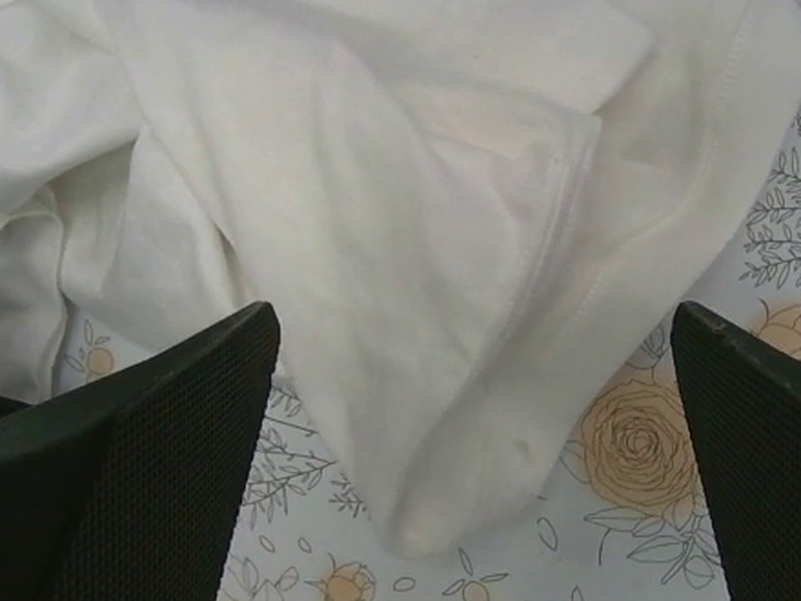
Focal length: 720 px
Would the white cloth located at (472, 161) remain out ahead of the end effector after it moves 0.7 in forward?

Yes

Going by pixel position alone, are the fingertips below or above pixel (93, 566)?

Above

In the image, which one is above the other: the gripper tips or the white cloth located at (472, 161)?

The white cloth located at (472, 161)

